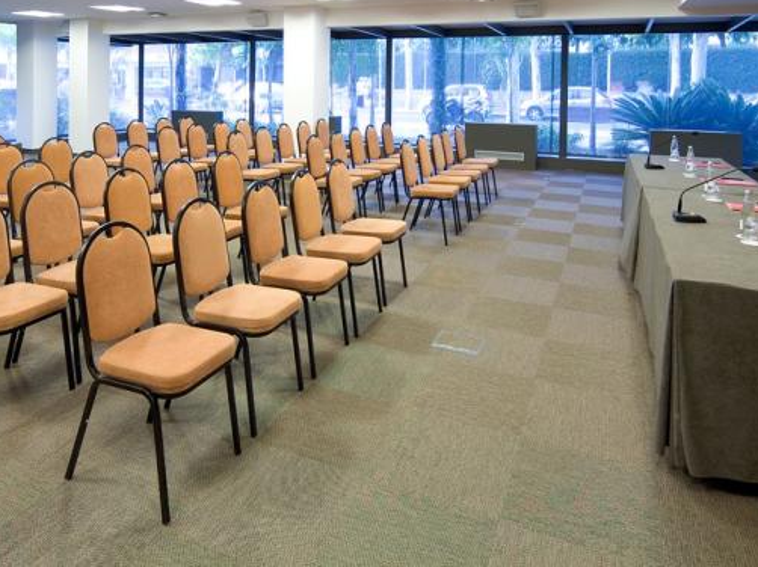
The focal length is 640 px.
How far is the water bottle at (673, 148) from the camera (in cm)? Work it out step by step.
Opposite edges: (675, 134), (672, 161)
Real size ≈ 31.7 cm
Size in the image = sqrt((675 - 672)^2 + (161 - 134)^2) = 27 px
Distance from the camera = focal length * real size / size in the image = 640 * 31.7 / 27 = 751.4 cm
